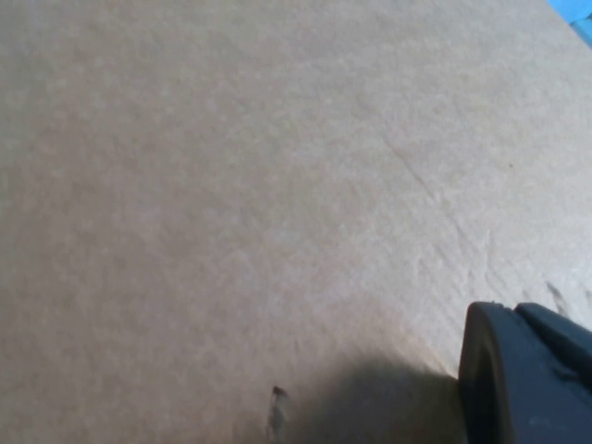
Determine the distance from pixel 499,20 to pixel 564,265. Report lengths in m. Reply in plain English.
The actual distance between pixel 499,20 and pixel 564,265 is close to 0.118 meters.
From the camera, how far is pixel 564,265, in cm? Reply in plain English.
Pixel 564,265 appears at a camera distance of 16.6 centimeters.
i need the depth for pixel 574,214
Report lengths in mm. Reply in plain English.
In camera coordinates, pixel 574,214 has a depth of 183 millimeters.
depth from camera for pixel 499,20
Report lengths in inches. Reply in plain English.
From where the picture was taken, pixel 499,20 is about 9.2 inches away.
